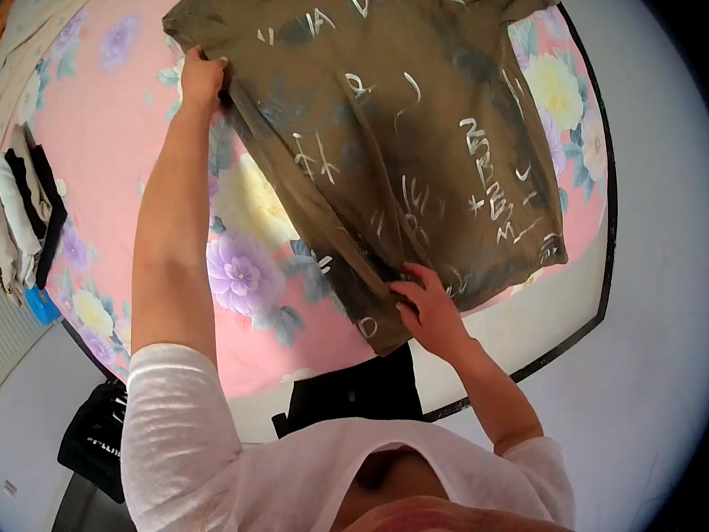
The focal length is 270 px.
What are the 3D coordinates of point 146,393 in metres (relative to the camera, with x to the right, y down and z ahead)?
(-0.142, 0.091, 0.132)

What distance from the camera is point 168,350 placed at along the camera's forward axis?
158 millimetres

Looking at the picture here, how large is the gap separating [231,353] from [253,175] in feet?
1.21

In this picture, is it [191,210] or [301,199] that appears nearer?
[191,210]

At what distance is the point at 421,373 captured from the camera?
1644mm

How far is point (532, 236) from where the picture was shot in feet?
1.43

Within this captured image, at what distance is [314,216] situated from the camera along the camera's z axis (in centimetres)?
36.7

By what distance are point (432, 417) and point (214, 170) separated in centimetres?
164.1

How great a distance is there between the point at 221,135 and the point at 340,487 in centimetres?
45.7

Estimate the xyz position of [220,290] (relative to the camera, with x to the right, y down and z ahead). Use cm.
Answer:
(-24.0, 4.5, 44.7)

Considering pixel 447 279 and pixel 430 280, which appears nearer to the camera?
pixel 430 280

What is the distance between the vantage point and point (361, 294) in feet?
1.52

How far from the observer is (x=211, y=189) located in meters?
0.37

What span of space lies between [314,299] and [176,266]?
283 millimetres

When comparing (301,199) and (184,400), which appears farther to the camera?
(301,199)

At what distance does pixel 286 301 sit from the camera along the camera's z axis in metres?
0.47

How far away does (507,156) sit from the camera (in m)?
0.37

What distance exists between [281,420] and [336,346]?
8.08 inches

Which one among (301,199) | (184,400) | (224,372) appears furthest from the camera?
(224,372)

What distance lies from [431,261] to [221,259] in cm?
35.8

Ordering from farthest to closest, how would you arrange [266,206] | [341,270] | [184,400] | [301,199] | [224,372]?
1. [224,372]
2. [341,270]
3. [266,206]
4. [301,199]
5. [184,400]

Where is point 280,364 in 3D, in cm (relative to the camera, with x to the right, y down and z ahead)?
(-15.5, 21.3, 54.1)

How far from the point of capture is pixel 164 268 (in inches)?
7.46
